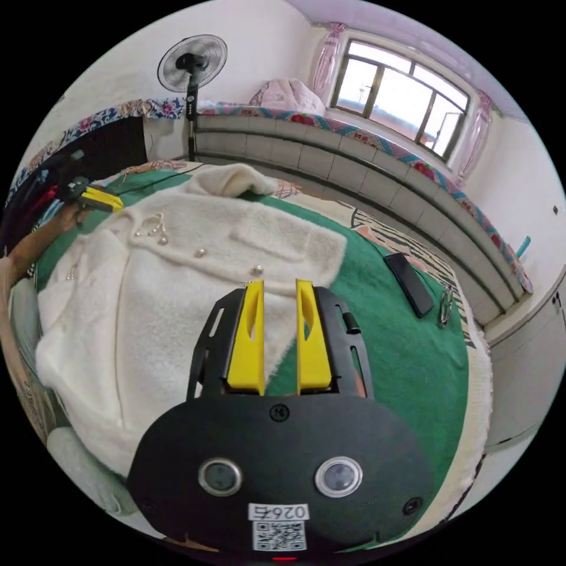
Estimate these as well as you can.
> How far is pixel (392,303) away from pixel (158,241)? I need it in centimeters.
60.6cm
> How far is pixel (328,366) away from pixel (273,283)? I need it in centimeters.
24.8cm
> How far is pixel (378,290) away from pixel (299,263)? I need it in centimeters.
22.0cm
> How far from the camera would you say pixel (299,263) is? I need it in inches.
13.9in
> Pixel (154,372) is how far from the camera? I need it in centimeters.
17.9cm
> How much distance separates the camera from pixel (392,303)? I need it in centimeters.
36.8cm
